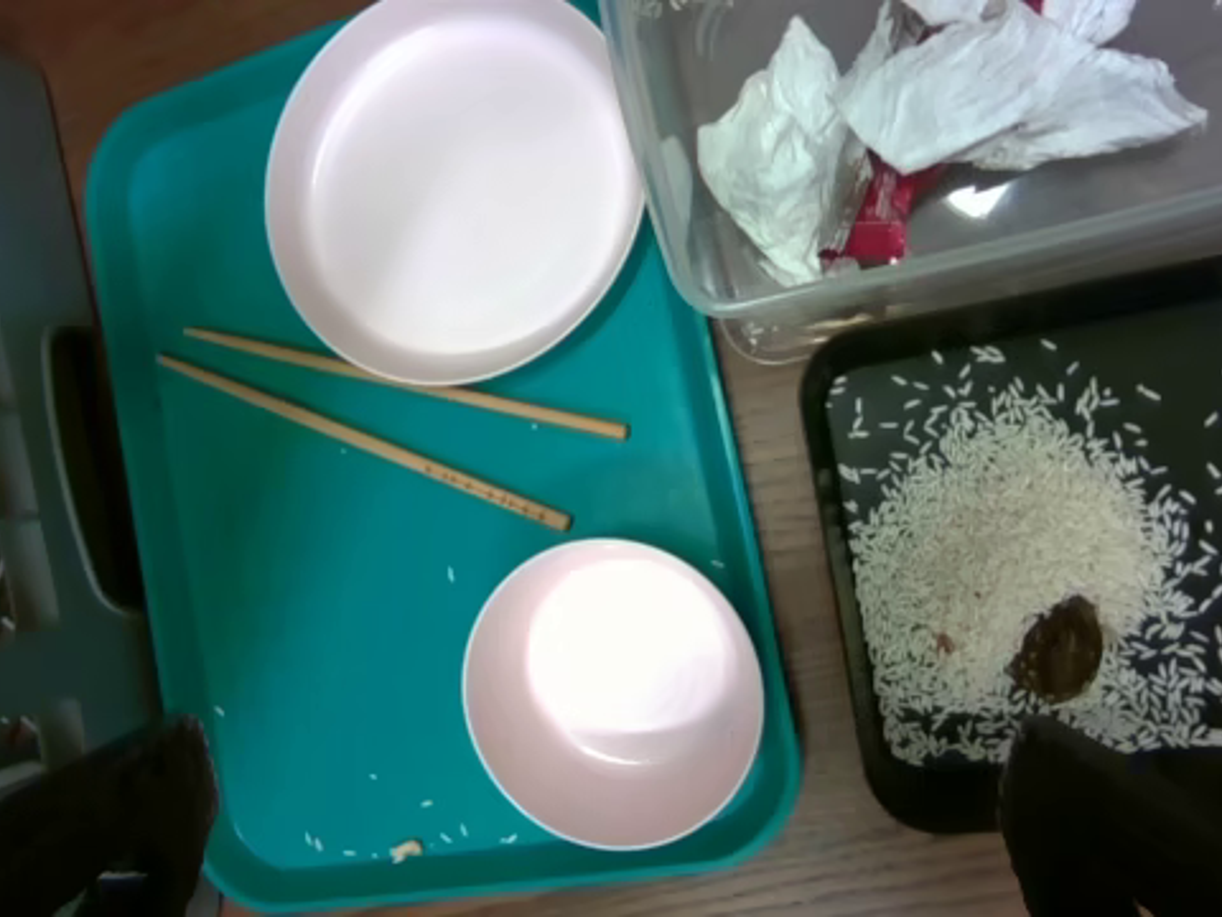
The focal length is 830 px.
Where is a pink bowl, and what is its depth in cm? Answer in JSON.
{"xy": [614, 686], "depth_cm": 35.6}
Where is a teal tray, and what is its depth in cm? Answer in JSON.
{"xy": [324, 561], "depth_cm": 40.3}
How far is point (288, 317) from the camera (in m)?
0.41
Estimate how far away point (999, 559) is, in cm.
32.1
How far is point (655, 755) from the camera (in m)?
0.35
